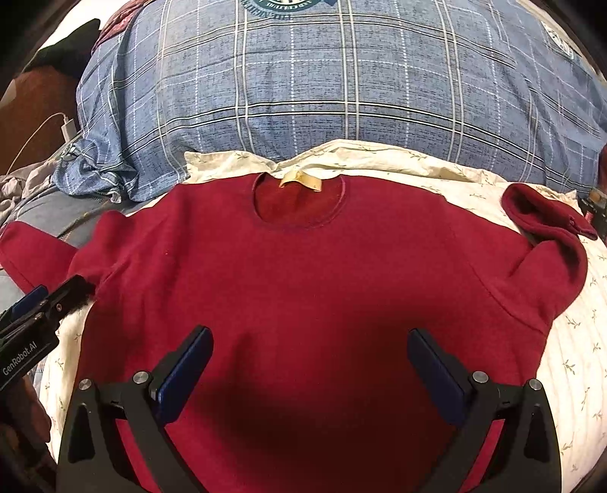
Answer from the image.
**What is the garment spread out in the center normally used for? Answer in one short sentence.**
It is worn on the upper body to keep a person warm.

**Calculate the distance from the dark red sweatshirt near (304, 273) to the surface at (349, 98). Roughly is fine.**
10 inches.

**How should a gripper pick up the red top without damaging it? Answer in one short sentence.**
Pinch the fabric gently and lift it slowly so that it doesn't stretch or snag.

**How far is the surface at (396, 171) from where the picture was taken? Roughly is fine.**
11 inches.

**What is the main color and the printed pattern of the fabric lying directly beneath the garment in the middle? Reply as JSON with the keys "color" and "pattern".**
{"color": "cream", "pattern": "small leafy sprigs"}

